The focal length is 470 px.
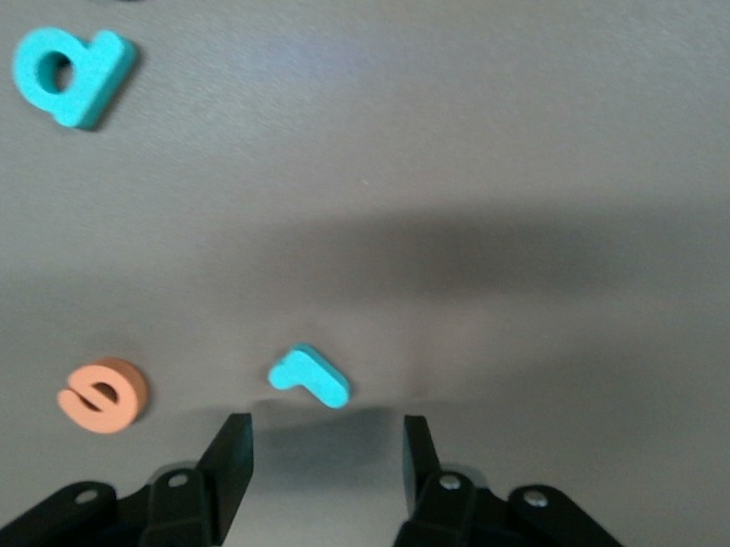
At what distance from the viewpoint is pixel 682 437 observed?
170 millimetres

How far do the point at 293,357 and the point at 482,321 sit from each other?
2.55 inches

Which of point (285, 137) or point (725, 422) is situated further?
point (725, 422)

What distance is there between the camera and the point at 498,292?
158mm

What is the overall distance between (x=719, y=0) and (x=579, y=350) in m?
0.114

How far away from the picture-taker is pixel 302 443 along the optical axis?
0.171 m

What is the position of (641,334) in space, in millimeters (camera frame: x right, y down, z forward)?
(95, 21, 161)

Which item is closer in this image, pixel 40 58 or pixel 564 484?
pixel 40 58

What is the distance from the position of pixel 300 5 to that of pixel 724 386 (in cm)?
19.1

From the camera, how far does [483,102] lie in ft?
0.475

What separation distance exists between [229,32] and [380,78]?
4.8cm

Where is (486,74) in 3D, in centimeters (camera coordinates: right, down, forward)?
(3.7, -6.1, 14.3)

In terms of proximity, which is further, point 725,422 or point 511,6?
point 725,422

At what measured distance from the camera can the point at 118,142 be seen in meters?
0.148

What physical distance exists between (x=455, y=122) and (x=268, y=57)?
61 millimetres

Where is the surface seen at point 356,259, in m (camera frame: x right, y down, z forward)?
(-0.003, -0.005, 0.156)

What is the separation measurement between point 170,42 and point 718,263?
190 mm

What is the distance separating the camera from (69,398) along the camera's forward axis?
0.160 m

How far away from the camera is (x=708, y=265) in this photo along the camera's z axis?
15.6 centimetres

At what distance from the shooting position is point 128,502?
0.374 ft

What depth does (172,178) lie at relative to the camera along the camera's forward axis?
0.150 m
